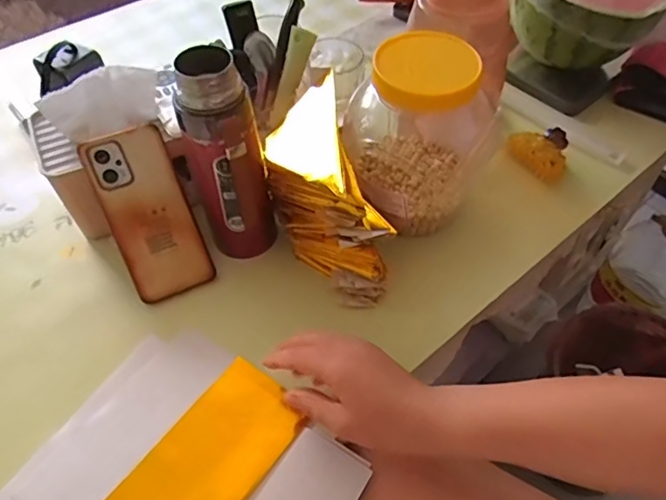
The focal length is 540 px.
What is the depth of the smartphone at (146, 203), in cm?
52.3
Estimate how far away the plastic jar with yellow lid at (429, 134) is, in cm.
54.1
